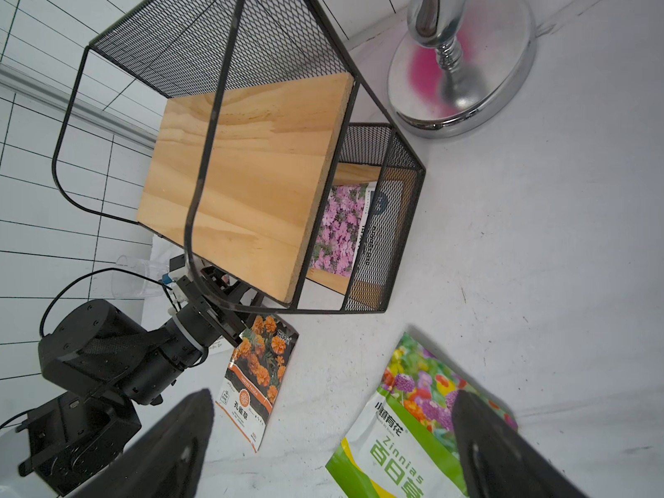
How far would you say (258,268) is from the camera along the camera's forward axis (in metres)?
0.21

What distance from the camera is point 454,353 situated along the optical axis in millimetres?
274

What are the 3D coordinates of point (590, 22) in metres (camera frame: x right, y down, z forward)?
(0.232, -0.190, 0.249)

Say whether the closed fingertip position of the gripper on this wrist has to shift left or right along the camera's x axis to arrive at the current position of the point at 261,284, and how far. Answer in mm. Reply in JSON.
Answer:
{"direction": "left", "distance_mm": 52}

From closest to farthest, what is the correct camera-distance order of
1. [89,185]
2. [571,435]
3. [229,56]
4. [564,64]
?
[229,56] → [571,435] → [564,64] → [89,185]

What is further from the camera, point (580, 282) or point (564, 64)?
point (564, 64)

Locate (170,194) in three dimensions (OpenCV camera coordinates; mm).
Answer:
(-177, -56, 308)

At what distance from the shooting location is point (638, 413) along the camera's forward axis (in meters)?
0.20

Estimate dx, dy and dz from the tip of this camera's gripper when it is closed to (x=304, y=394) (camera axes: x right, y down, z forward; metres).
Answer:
(-0.037, 0.129, 0.274)

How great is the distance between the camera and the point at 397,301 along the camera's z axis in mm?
315

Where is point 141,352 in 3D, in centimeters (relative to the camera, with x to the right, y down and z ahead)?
(-19.1, 9.7, 28.0)

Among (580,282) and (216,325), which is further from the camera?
(216,325)

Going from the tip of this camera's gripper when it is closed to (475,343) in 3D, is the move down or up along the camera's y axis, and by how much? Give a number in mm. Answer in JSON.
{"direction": "down", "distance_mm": 33}

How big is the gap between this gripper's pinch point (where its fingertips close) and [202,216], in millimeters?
221

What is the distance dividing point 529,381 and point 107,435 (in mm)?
387

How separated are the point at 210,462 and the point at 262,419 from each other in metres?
0.14

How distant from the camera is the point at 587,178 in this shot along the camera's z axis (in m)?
0.23

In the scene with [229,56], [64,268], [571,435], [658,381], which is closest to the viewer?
[229,56]

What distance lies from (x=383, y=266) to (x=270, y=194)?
13.8cm

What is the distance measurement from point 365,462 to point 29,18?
75.9cm

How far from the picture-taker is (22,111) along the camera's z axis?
0.57 metres

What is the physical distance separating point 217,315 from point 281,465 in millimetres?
216

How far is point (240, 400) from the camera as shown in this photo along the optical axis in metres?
0.44

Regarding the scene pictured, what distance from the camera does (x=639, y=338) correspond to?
0.669 ft

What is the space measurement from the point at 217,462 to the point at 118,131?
2.414 feet

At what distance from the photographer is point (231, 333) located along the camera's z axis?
1.081 ft

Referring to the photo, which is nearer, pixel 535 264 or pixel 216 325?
pixel 535 264
